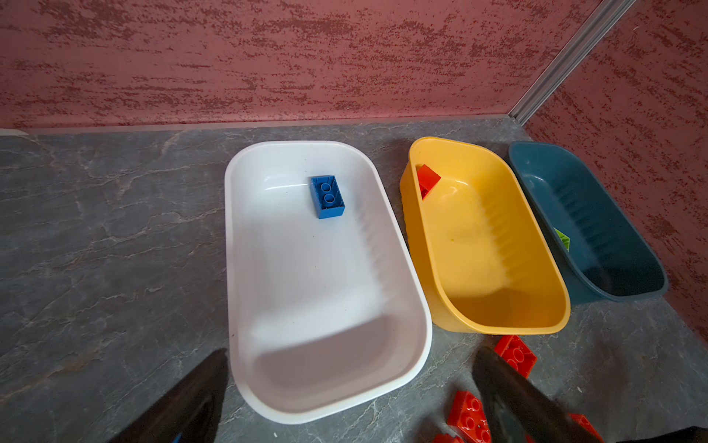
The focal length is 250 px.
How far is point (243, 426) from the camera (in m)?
0.206
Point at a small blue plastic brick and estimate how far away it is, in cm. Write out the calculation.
Location: (328, 200)
Opposite edges: (321, 176), (332, 216)
Size in the image = sqrt((332 - 321)^2 + (216 - 176)^2) = 41 px
True size ≈ 5.4 cm
Depth = focal length * true size / size in the image = 250 * 5.4 / 41 = 32.9 cm
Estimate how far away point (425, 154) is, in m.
0.367
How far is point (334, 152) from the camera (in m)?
0.306
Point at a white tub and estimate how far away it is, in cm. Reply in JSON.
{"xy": [330, 328], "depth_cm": 25.6}
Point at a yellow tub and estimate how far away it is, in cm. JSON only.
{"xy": [492, 283], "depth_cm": 33.2}
